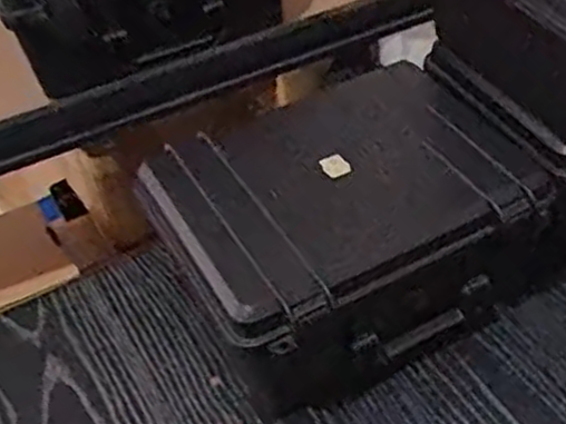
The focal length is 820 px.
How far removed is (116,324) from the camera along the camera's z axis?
0.699 m

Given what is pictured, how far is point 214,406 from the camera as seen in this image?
64.1 centimetres

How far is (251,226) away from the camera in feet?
2.389

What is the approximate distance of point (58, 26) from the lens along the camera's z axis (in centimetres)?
81.1

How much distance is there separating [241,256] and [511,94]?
0.274 m

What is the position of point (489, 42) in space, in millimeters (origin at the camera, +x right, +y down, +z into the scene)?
(168, -138, 657)

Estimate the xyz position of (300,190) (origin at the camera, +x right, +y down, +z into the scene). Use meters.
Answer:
(0.016, -0.018, 0.717)

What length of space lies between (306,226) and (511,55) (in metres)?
0.230

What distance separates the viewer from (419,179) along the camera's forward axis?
721 millimetres

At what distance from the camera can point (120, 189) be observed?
3.257ft

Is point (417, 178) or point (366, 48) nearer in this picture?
point (417, 178)

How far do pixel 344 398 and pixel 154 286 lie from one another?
19.9 centimetres

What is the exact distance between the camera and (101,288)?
0.726 m

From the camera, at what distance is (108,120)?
0.814m

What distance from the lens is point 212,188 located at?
2.303 ft

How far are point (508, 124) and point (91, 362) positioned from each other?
1.280ft

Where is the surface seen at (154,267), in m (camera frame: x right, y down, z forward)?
(-0.109, 0.048, 0.720)

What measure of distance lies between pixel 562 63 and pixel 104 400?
0.437 metres

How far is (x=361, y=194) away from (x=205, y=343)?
18.8 centimetres
